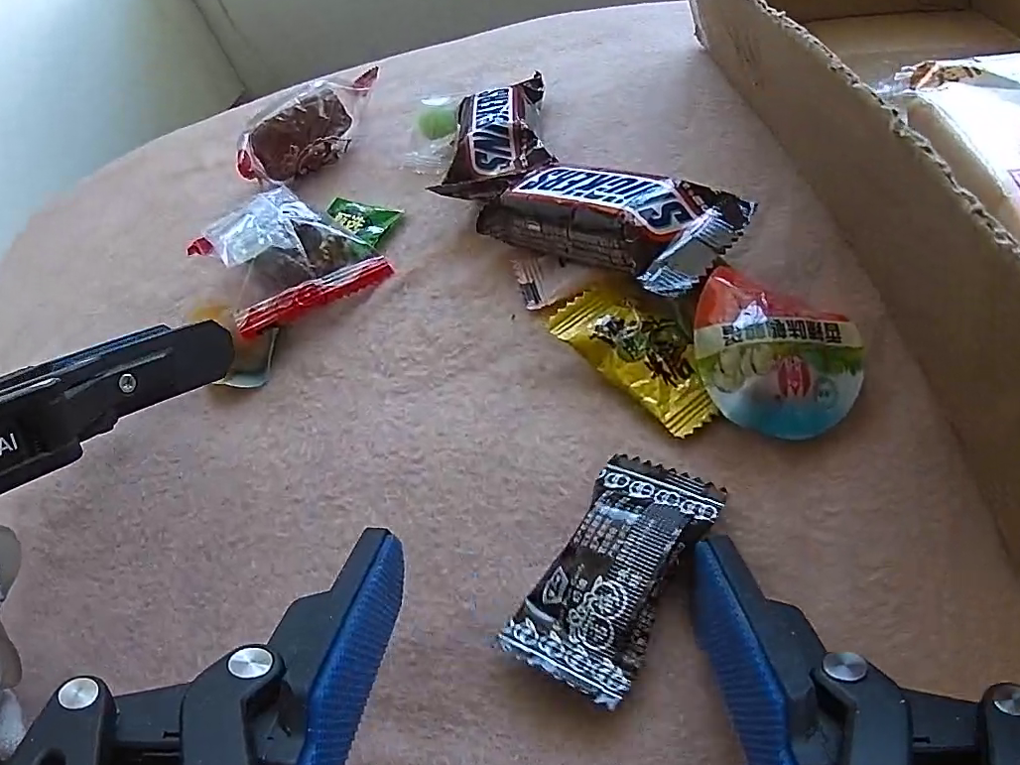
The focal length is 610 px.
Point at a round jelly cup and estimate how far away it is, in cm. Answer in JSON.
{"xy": [784, 367], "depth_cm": 12.5}
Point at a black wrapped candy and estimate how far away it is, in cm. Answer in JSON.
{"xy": [610, 576], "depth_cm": 11.3}
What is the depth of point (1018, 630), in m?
0.091
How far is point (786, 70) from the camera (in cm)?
13.8
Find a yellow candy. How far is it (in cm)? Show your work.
Pixel: (636, 357)
Endpoints: (610, 385), (668, 317)
Size in pixels = sqrt((668 - 610)^2 + (385 - 317)^2) = 89 px
Actual size ≈ 2.3 cm
Distance from the camera = focal length * actual size / size in pixels = 610 * 2.3 / 89 = 15.8 cm
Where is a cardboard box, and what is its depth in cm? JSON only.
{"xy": [884, 161], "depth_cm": 10.5}
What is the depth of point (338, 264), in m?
0.199
